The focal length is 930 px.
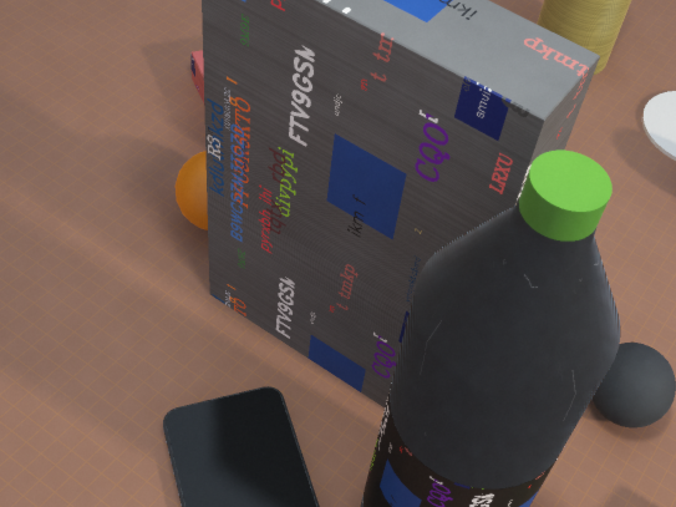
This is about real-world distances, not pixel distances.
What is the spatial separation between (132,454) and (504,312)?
1.045ft

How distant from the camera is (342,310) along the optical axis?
0.57m

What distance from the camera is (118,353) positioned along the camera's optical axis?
626mm

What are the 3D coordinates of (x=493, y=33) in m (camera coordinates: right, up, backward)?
(0.071, 0.101, -0.420)

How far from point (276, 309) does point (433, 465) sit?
22.7 cm

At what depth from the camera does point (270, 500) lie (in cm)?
56.0

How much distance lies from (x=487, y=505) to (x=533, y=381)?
103mm

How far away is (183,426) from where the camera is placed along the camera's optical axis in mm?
586

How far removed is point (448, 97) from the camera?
411mm

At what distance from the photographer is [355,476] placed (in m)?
0.58

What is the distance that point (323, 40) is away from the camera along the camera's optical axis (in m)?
0.44

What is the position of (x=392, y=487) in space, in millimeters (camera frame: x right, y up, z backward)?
(27, -117, -461)

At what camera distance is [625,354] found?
59.4cm

